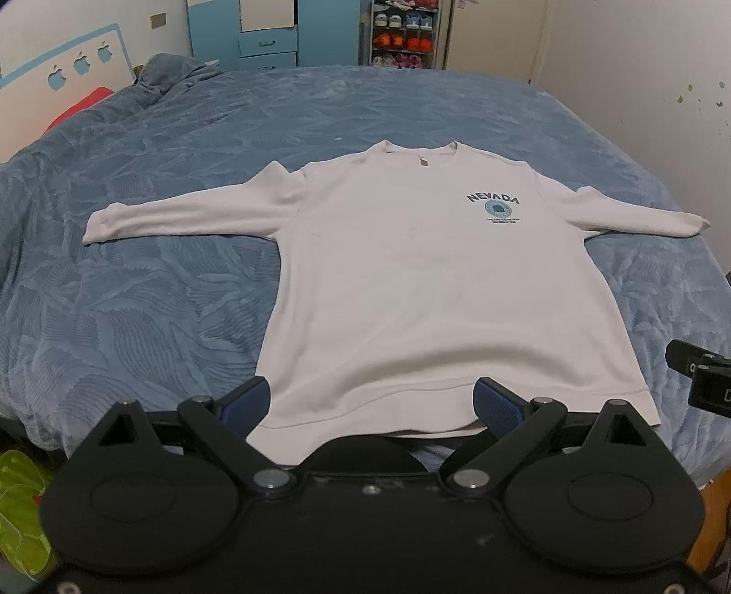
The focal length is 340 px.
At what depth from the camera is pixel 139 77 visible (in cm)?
90.0

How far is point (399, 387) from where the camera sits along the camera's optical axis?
346mm

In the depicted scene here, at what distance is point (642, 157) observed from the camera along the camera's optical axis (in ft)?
4.28

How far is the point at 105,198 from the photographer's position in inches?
22.88

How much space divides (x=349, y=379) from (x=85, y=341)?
0.35 meters

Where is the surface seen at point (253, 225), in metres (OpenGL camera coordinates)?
(-0.186, 0.118, -0.505)

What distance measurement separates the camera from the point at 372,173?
1.972 feet

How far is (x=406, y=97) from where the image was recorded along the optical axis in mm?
913

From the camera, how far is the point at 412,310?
415 mm

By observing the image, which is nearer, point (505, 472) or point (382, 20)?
point (505, 472)

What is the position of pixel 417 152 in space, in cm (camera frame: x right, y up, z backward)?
(9.4, 31.0, -66.8)

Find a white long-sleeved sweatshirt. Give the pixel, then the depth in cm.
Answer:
(425, 293), 43.4 cm

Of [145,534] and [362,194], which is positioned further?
[362,194]

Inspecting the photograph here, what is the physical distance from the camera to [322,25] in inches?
63.80

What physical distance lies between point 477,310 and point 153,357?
0.40 metres

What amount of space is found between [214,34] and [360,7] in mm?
992

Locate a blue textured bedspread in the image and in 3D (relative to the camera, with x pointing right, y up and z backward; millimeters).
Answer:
(151,293), at (-308, 11, -406)

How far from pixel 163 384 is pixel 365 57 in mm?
2497

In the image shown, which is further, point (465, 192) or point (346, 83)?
point (346, 83)
